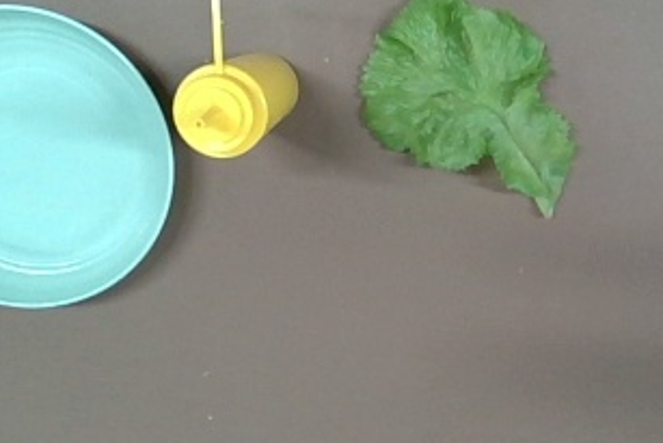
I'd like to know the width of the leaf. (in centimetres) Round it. 14
